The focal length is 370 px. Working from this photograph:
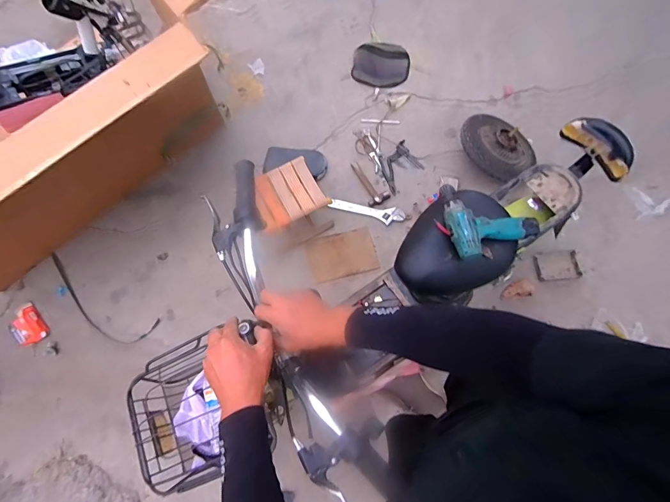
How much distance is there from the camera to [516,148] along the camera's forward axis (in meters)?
1.536

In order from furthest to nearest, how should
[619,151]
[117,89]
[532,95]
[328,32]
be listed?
[328,32] > [532,95] > [117,89] > [619,151]

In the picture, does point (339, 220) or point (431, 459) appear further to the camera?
point (339, 220)

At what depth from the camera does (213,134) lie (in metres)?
1.737

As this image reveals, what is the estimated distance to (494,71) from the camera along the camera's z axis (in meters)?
1.765

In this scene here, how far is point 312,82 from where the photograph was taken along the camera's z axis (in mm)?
1842

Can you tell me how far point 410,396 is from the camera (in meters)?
1.291

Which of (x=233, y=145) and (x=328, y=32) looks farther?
(x=328, y=32)

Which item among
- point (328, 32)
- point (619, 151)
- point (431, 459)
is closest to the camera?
point (431, 459)

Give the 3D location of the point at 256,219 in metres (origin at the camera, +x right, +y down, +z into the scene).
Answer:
(-0.138, -0.055, 0.647)

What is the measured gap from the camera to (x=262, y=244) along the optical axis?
150.9cm

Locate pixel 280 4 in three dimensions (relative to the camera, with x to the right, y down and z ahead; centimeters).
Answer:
(-29.4, -132.7, 199.2)

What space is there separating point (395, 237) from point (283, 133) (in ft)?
2.344

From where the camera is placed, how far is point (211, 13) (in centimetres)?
198.8

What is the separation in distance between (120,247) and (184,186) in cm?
39.2

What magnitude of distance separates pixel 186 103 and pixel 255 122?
11.90 inches

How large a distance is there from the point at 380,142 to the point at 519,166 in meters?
0.603

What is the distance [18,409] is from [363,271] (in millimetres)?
1450

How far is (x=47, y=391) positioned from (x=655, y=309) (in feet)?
8.133

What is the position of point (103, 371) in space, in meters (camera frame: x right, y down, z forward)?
(-0.930, 0.484, 1.485)

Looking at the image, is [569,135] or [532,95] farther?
[532,95]

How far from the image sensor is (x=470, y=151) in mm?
1496

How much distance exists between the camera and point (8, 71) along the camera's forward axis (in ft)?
5.135
